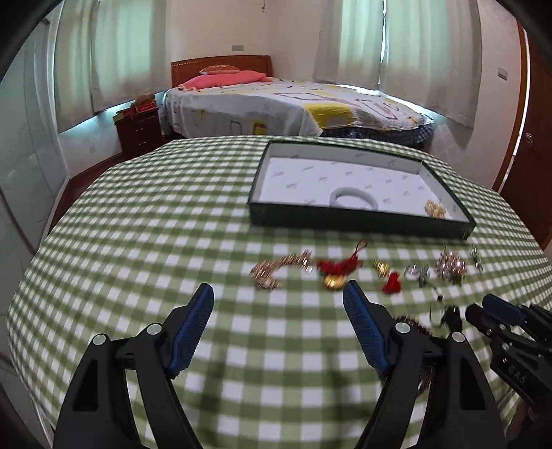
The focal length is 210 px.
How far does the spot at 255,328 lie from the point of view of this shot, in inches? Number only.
6.3
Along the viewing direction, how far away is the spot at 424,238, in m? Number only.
0.240
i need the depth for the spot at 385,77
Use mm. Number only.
1304
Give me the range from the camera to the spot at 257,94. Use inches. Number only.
29.0
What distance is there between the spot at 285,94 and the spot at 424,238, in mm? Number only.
823
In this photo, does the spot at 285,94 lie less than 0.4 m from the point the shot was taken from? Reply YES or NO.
NO
